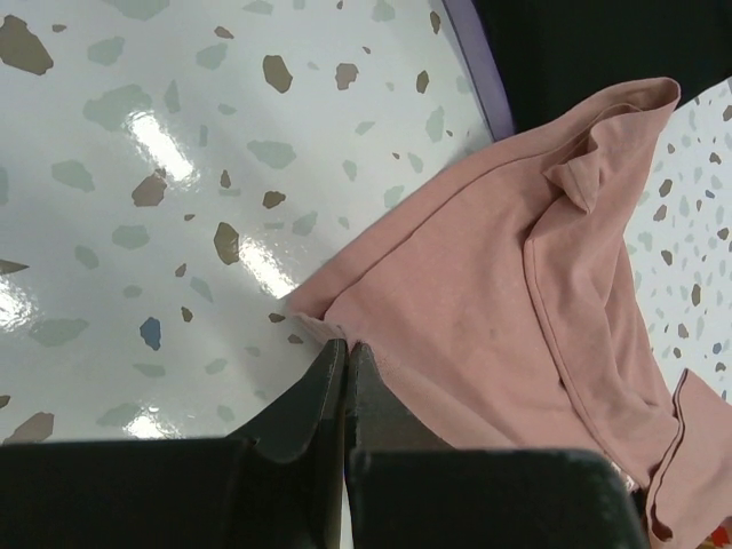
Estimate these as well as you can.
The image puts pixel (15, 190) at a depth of 18.4 cm.
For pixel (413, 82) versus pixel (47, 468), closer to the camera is pixel (47, 468).
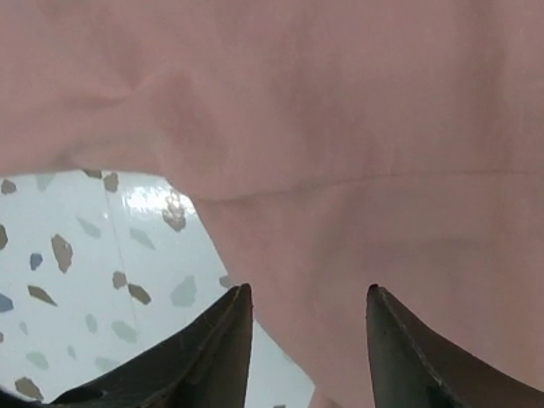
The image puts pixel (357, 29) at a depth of 20.0 cm.
